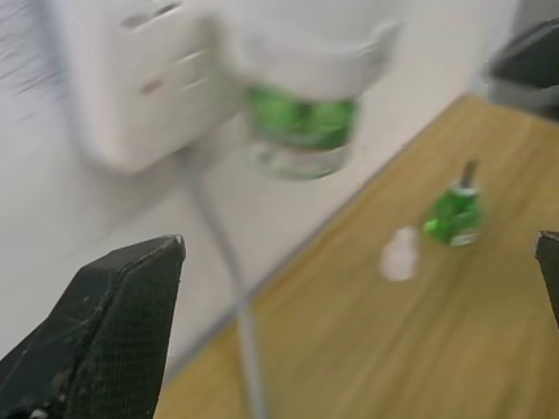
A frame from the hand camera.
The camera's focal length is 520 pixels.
Distance from camera: which is greater, the spot at pixel (351, 276) or the spot at pixel (172, 26)?
Answer:
spot at pixel (351, 276)
What's the distance to the spot at pixel (296, 365) from the camera position, in mm? Leave out the unit.
Answer:
338
Please tell me the depth of the spot at pixel (414, 223) as seen from the camera. Give it in mm. Leave out the unit.
Answer:
450
